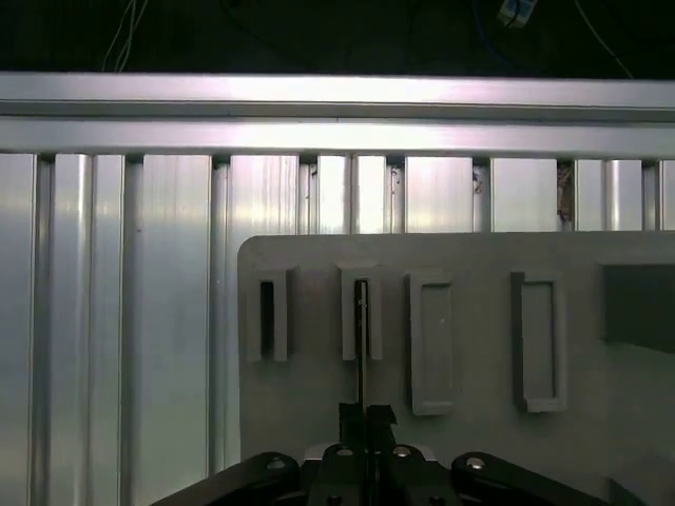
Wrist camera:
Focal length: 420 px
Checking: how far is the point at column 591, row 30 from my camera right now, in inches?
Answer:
40.8
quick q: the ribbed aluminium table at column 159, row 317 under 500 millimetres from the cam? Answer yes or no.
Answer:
Yes.
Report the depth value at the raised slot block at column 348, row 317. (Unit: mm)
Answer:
166
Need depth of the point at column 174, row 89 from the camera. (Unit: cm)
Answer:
18.8
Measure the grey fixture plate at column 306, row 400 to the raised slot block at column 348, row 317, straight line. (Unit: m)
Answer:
0.044
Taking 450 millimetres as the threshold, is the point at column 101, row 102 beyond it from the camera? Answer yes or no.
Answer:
No.
